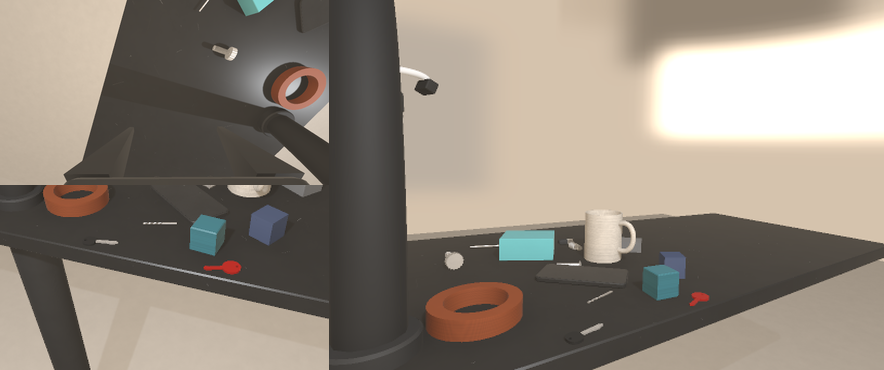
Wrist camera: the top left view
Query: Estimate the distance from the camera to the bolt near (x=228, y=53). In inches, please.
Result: 11.6
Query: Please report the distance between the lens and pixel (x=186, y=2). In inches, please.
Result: 10.8
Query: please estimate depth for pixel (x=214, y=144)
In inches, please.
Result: 16.5
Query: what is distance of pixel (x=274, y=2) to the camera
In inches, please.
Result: 10.8
